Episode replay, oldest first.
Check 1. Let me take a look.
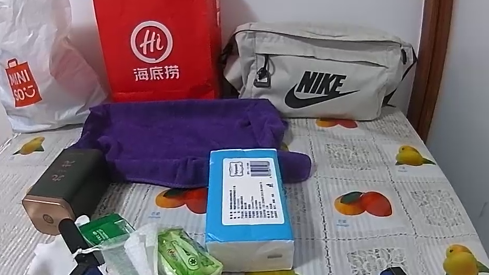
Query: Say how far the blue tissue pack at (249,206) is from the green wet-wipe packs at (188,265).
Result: 0.094 meters
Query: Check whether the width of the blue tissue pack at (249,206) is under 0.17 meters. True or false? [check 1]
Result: true
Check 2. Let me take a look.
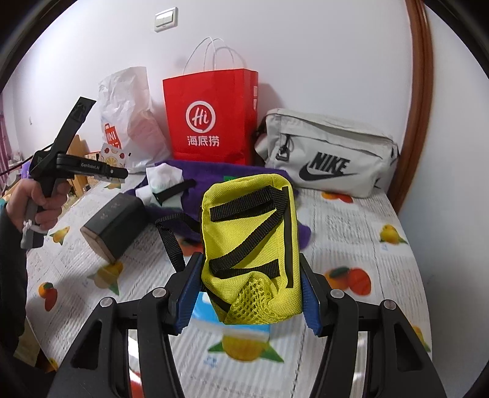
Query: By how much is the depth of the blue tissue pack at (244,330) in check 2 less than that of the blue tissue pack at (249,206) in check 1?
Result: 0.192 meters
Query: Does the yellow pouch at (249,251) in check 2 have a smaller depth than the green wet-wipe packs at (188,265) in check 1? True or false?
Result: true
